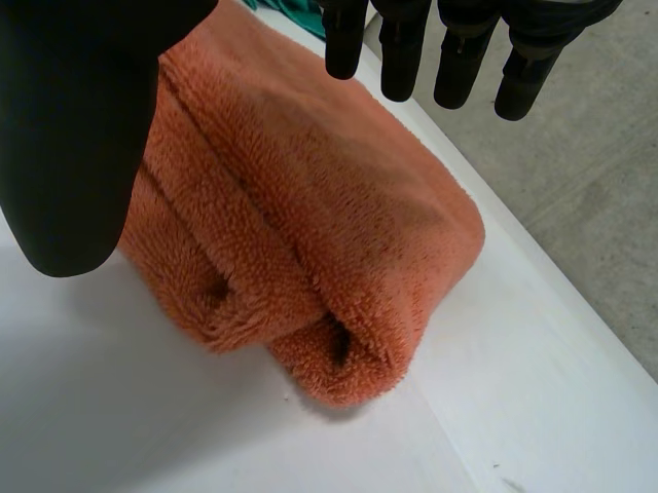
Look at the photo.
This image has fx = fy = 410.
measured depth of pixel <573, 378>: 330 mm
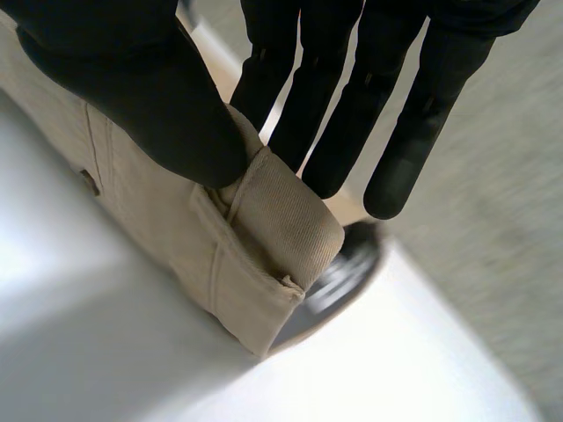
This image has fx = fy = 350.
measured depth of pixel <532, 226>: 550 mm
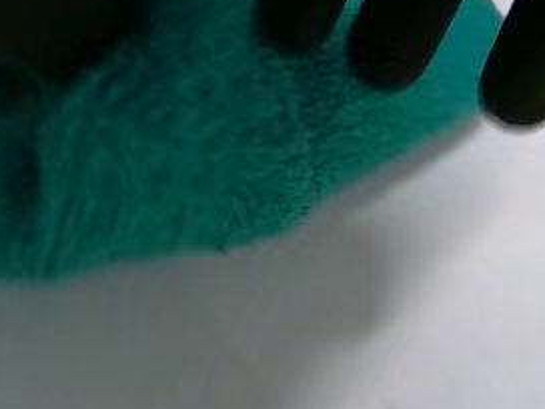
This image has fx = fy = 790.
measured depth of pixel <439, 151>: 235 mm
